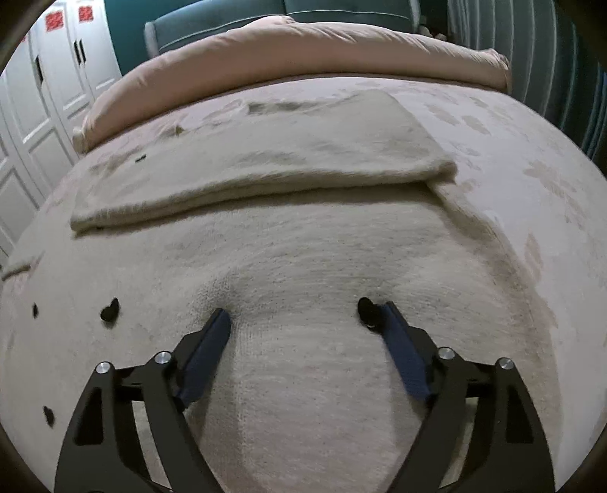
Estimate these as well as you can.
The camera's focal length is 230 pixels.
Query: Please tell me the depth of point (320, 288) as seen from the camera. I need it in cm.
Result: Estimated at 12.2 centimetres.
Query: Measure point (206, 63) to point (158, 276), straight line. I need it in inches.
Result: Around 23.9 inches, point to point.
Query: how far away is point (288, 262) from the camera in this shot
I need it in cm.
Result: 13.6 centimetres.
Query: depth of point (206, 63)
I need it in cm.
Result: Its depth is about 43.2 centimetres.
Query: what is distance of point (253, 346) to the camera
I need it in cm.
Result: Its depth is about 10.5 centimetres.
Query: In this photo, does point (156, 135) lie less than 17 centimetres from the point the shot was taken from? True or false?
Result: False.
